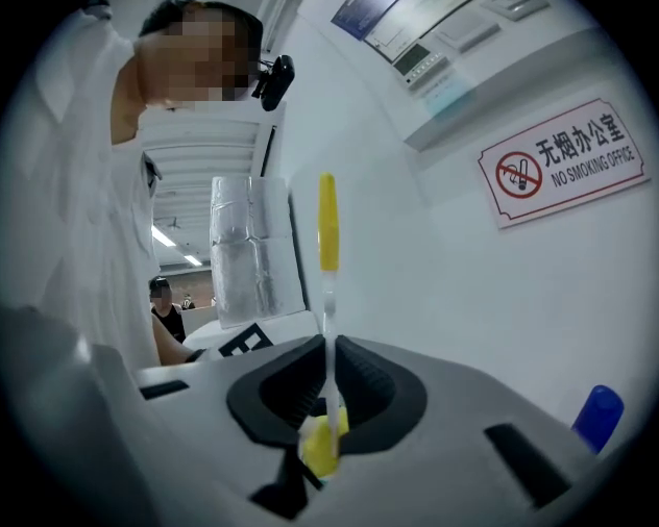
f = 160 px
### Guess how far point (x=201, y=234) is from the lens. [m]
3.101 m.

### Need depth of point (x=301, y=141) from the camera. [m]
0.633 m.

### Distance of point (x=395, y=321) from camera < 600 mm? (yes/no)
Yes.

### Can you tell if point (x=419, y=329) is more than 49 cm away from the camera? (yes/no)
No.

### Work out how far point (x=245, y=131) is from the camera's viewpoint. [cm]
116.1 cm.

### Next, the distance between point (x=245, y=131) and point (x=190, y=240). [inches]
134.3 in.

